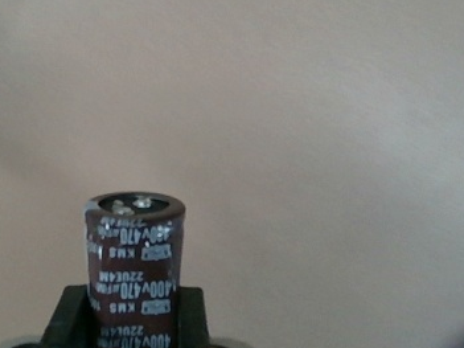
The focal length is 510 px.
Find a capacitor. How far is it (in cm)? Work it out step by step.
Location: (135, 228)
Endpoints: (90, 305), (177, 305)
Size in pixels = 177 - 90 = 87 px
Real size ≈ 2.5 cm
Distance = focal length × real size / size in pixels = 510 × 2.5 / 87 = 14.7 cm
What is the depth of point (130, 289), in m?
0.140
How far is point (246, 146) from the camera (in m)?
0.289
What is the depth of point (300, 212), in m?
0.299
